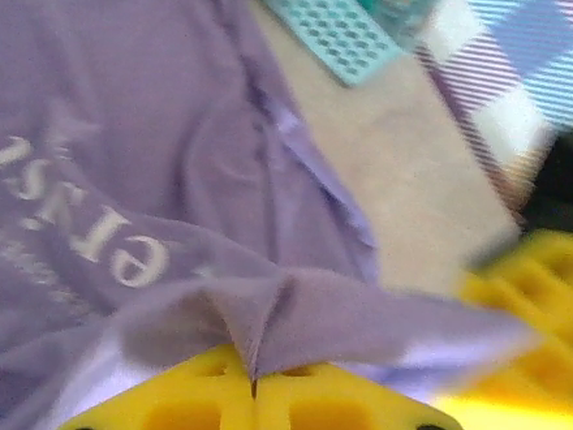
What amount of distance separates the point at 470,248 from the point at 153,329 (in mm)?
558

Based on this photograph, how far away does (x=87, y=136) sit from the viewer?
340 mm

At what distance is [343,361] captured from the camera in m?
0.089

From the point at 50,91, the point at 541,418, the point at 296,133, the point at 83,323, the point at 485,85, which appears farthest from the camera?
the point at 485,85

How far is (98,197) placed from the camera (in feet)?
1.094

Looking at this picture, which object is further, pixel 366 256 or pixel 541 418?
pixel 366 256

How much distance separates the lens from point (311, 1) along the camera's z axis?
52.6 centimetres

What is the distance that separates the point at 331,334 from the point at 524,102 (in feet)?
2.384

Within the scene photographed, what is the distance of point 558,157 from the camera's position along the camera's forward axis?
6.99 inches

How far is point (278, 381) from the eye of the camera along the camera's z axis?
77 mm

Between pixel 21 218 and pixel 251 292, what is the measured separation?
0.259 metres

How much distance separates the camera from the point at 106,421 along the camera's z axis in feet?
0.214

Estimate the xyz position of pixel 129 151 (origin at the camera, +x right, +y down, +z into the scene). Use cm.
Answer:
(-11.7, -4.7, 37.2)

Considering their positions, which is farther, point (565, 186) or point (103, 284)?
point (103, 284)

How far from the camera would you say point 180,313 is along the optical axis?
91 mm

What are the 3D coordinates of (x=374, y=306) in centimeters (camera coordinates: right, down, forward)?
(1.6, 1.7, 9.9)

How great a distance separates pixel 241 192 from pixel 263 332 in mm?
335

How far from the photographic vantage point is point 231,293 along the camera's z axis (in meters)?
0.085

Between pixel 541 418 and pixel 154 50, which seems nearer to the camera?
pixel 541 418

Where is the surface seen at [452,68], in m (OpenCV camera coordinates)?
(0.249, -0.221, 0.773)

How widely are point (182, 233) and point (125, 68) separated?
0.158 meters

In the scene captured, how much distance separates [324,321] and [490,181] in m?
0.667

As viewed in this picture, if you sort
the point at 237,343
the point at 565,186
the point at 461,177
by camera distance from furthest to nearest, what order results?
the point at 461,177
the point at 565,186
the point at 237,343
